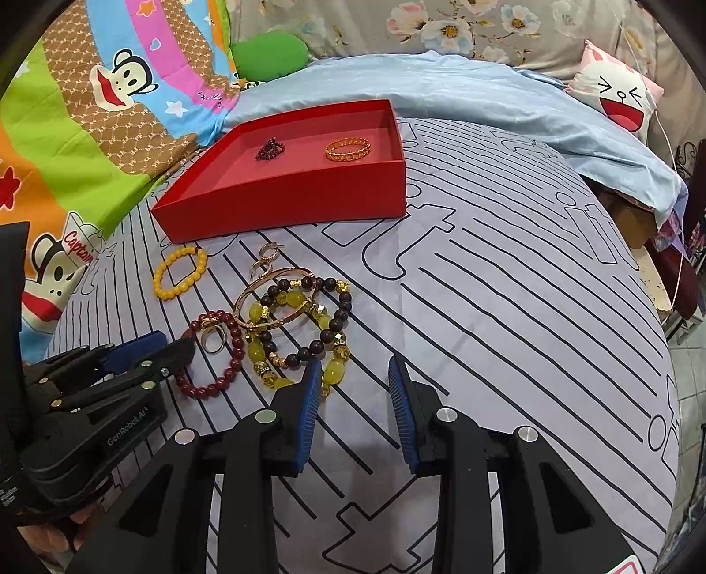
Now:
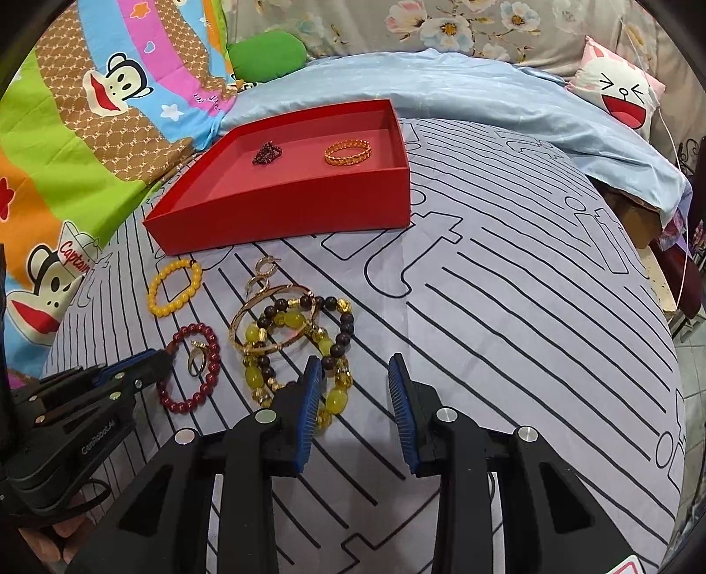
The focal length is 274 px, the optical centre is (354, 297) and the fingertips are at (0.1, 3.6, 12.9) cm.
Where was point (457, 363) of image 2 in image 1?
[449, 339]
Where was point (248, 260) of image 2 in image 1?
[252, 246]
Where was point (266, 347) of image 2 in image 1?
[268, 323]
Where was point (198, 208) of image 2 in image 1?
[204, 197]
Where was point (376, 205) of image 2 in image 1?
[374, 196]
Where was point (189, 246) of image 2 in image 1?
[194, 234]
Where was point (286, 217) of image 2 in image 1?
[289, 207]
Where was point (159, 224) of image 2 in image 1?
[165, 212]
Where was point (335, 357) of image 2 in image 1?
[333, 331]
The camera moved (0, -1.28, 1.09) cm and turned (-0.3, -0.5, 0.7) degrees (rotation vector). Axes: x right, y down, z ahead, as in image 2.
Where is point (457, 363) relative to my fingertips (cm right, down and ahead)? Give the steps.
Same point in image 1: (449, 339)
Lens distortion: small
With the camera's turn undone = (449, 339) rotated by (0.3, 0.5, -0.7) degrees = (452, 336)
Shift in y = 336 - 363 = -27 px
Pixels from centre = 336 - 297 = 39 px
Depth = (focal length · move down - pixels from centre · move ahead) / shift = (274 · (-1.28) - 39 · 1.09) / (-27) = (-350.72 - 42.51) / (-27) = -393.23 / (-27) = 14.6 cm
Right of the camera ≈ 5.9 cm
Down from the camera ≈ 3.8 cm
From the fingertips = (right, down, depth) - fingertips = (5.9, 3.8, 14.6) - (0.1, 3.6, 12.9) = (5.8, 0.2, 1.7) cm
Is that point where the fingertips would close? no
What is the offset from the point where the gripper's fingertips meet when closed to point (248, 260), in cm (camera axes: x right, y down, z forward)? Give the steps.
Same point in image 1: (252, 246)
Lens distortion: too large to triangulate
Depth ≈ 20.8 cm
Right of the camera ≈ -8.6 cm
Down from the camera ≈ -2.9 cm
From the fingertips = (right, down, depth) - fingertips = (-8.6, -2.9, 20.8) - (0.1, 3.6, 12.9) = (-8.7, -6.5, 7.9) cm
Is that point where the fingertips would close? no
